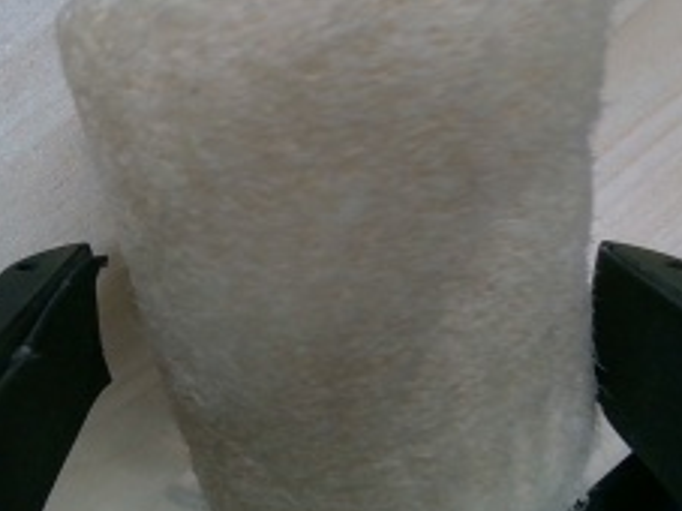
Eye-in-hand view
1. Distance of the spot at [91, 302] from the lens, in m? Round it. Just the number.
0.09
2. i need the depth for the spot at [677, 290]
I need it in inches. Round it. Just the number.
3
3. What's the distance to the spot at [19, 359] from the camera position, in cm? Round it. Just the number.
7
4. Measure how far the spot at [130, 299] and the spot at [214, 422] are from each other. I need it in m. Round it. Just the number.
0.06
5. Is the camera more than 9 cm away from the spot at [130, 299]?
Yes
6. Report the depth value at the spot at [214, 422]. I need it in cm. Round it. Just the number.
7
